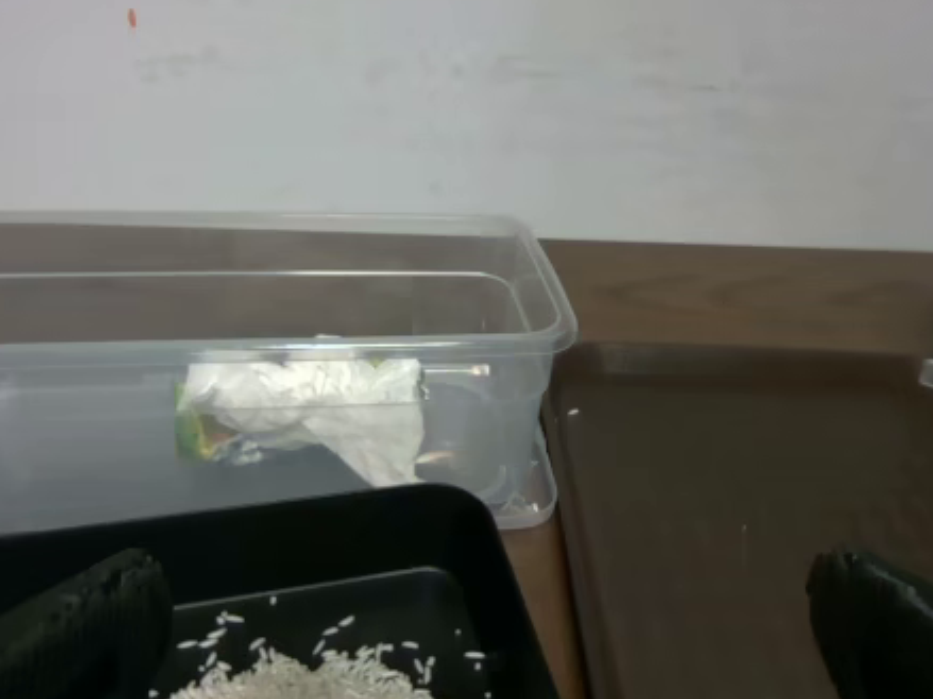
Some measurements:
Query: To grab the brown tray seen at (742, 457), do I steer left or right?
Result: right
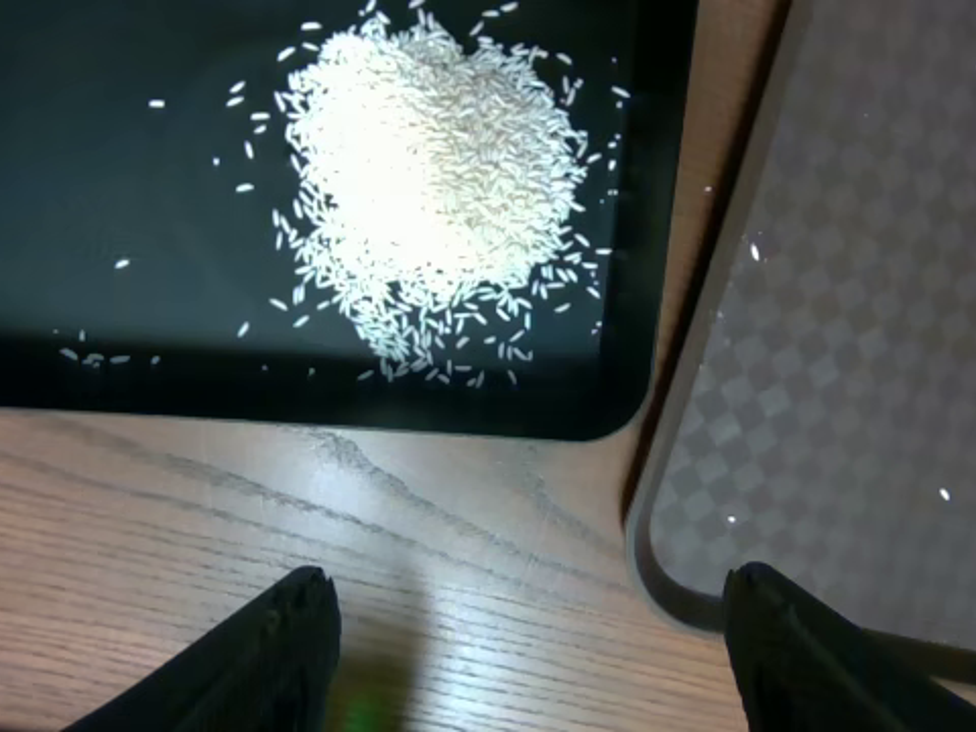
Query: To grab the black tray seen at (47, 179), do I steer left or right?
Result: left
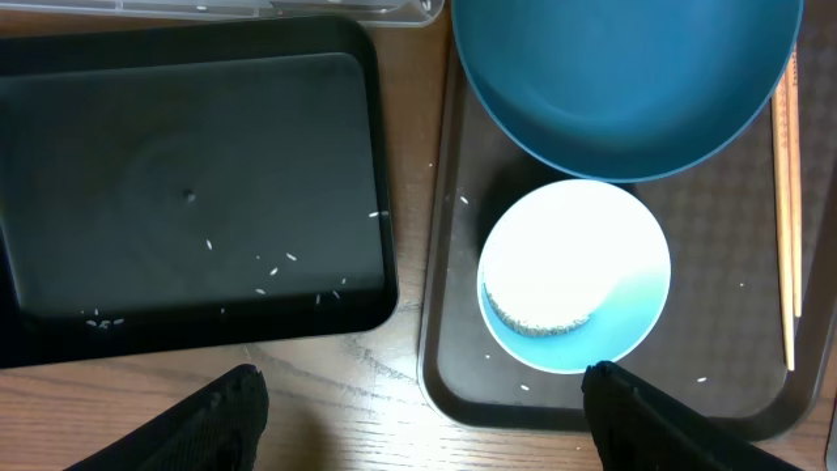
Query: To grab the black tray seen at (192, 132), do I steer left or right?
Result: left
